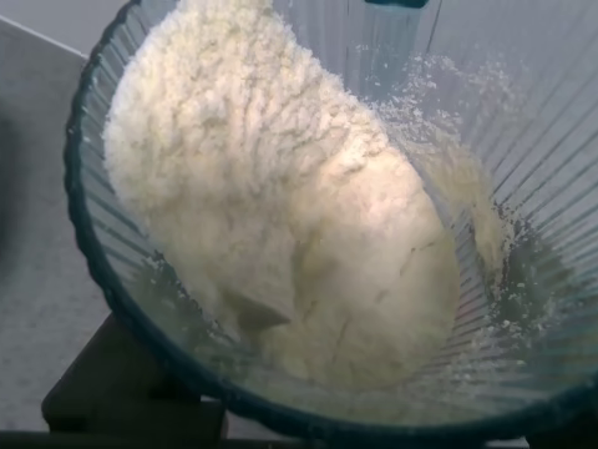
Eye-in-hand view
**Question:** camera to point (6, 392) longer than camera to point (64, 266)?
**Answer:** no

**Question:** Compared with point (79, 59), is point (18, 303) farther from the camera?
**Answer:** no

**Question:** Distance, point (18, 303) to point (64, 266)? Reply in plain English.
**Answer:** The distance of point (18, 303) from point (64, 266) is about 3.7 cm.

**Question:** Estimate the camera's range to point (72, 260). Reply in plain English.
**Answer:** The estimated depth of point (72, 260) from the camera is 30.9 cm.

**Question:** Say the depth of point (33, 294). Reply in plain English.
**Answer:** The camera is separated from point (33, 294) by 28.7 cm.

**Question:** Work out how far point (5, 110) is from the camera's viewpoint. Reply in plain English.
**Answer:** The z-distance from the camera to point (5, 110) is 35.1 cm.

